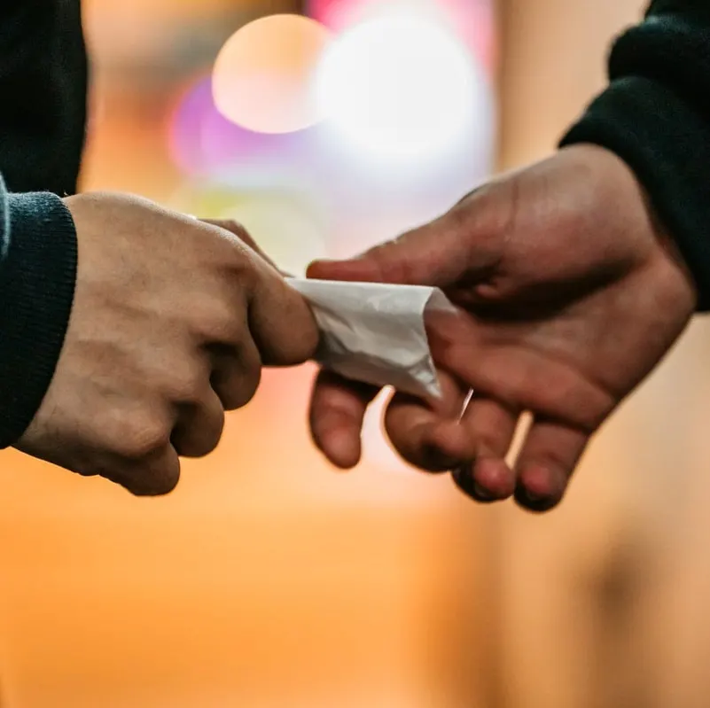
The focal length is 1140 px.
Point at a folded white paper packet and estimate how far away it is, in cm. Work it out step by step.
Position in the image: (376, 331)
Edges: (289, 282), (438, 379)
Apparent size = √((438 − 289)² + (379 − 282)²) = 178 px
Real size ≈ 6.2 cm
Depth = focal length × real size / apparent size = 1140 × 6.2 / 178 = 39.7 cm
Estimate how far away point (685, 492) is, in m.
0.587
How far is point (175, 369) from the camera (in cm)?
35.2
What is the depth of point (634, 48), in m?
0.445
